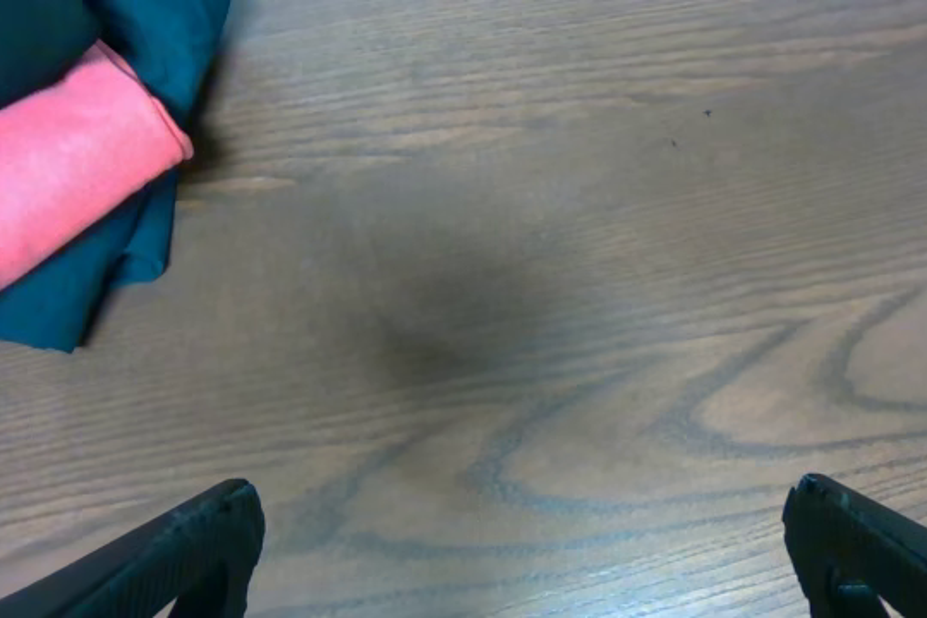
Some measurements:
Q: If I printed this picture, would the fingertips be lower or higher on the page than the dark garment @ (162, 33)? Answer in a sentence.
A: The fingertips are lower in the picture.
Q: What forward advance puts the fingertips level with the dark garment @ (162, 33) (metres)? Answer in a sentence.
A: In the pointing direction, the distance still to close between the jaws and the dark garment @ (162, 33) is 0.308 metres.
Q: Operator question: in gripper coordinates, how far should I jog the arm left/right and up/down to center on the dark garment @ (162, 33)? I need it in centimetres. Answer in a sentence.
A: The sideways and vertical offset from the gripper's axis to the dark garment @ (162, 33) is 22.4 centimetres left and 7.6 centimetres up.
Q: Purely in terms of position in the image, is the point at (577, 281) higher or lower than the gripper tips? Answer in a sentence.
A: The point at (577, 281) is higher in the image.
